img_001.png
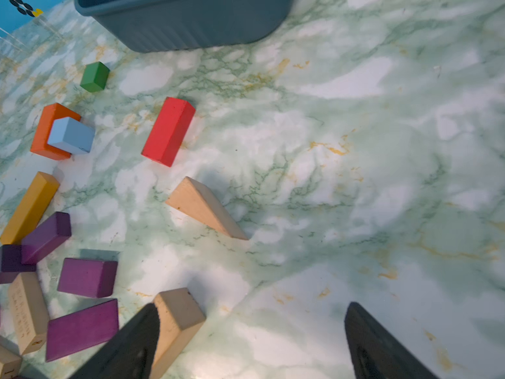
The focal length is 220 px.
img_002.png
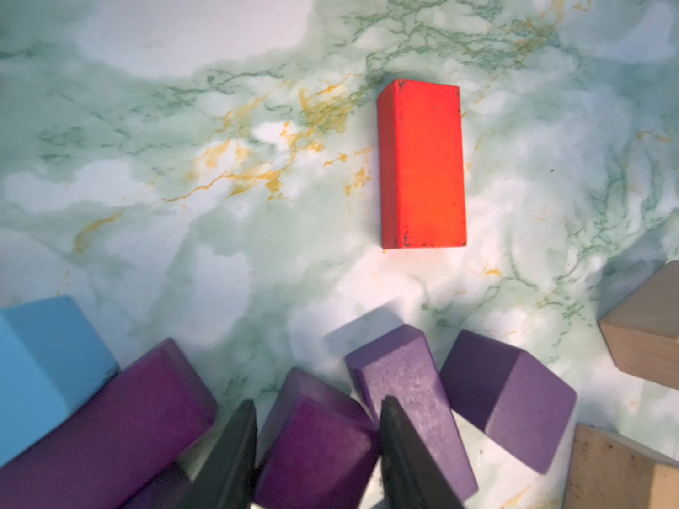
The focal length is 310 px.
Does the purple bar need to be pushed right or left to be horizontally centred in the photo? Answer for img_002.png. Right.
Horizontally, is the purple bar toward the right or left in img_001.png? Left.
